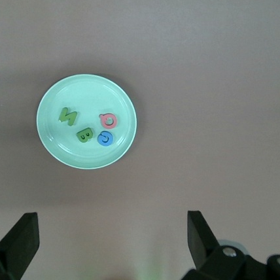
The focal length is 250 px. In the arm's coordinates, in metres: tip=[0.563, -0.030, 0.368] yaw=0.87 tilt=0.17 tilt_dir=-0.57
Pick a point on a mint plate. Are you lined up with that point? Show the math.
Mint plate: at (53, 140)
Spot straight below the gripper: (118, 102)
Gap right in the picture ≈ -0.134 m
Gap up in the picture ≈ -0.074 m
Picture right, in the arm's axes = (cos(yaw), sin(yaw)) = (cos(0.87), sin(0.87)) = (0.645, 0.764)
Picture up, in the arm's axes = (-sin(yaw), cos(yaw)) = (-0.764, 0.645)
Move = gap right × picture right + gap up × picture up = -0.134 × (0.645, 0.764) + (-0.074) × (-0.764, 0.645) = (-0.030, -0.150) m
New position = tip + move = (0.563, -0.030) + (-0.030, -0.150) = (0.533, -0.180) m
Distance to move = √((-0.030)² + (-0.150)²) = 0.153 m
Lined up (within 0.02 m)? 0.153 ≥ 0.02, so no
